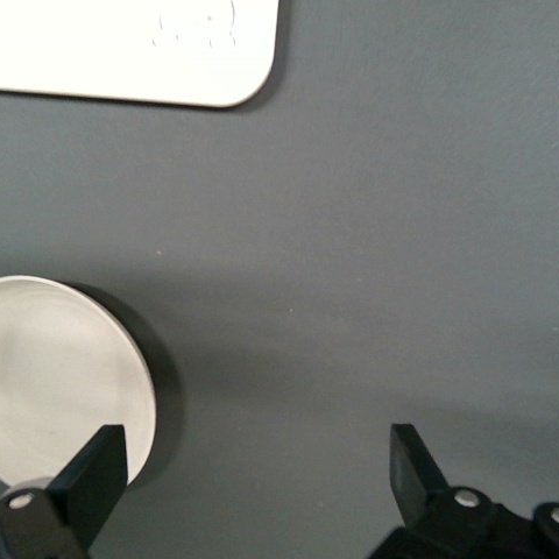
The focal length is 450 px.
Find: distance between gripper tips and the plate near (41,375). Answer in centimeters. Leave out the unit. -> 29.2
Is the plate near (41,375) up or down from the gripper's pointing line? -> down
